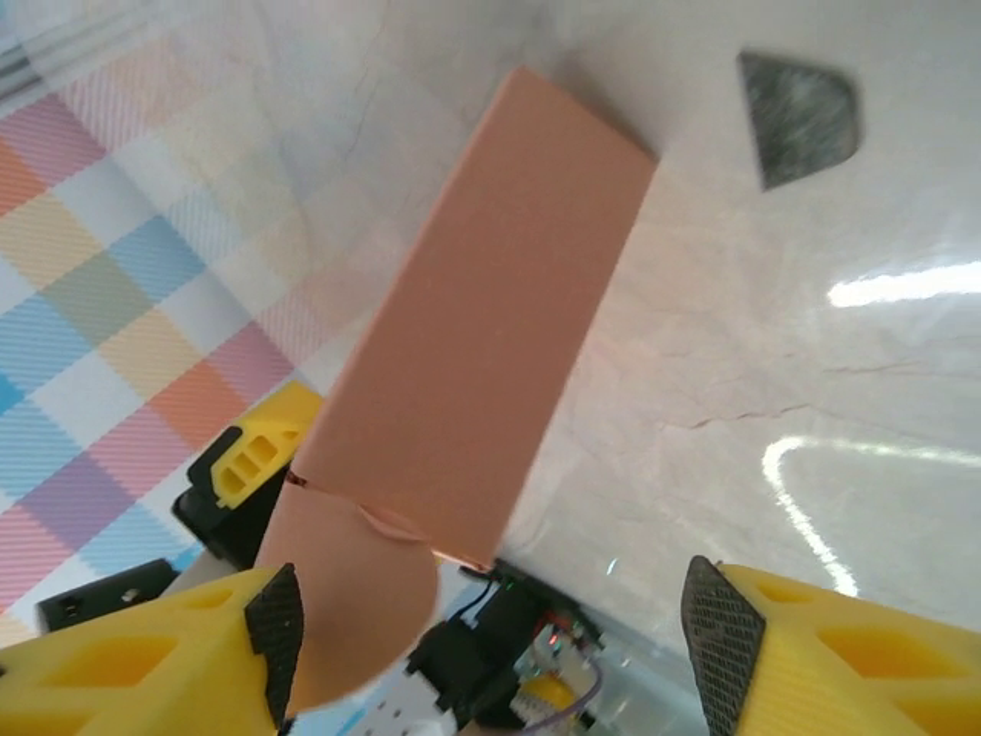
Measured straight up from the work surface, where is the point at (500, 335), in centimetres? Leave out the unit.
5.9
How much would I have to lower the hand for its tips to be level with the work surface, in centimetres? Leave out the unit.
9.9
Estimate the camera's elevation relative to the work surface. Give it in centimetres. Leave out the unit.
11.0
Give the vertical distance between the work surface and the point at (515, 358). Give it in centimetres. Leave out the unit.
5.9
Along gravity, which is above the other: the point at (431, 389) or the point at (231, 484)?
point at (231, 484)
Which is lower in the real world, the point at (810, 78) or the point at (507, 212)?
point at (810, 78)
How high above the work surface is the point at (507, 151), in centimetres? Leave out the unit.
3.1
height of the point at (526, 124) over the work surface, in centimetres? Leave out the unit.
2.3
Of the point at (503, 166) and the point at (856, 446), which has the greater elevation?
point at (503, 166)
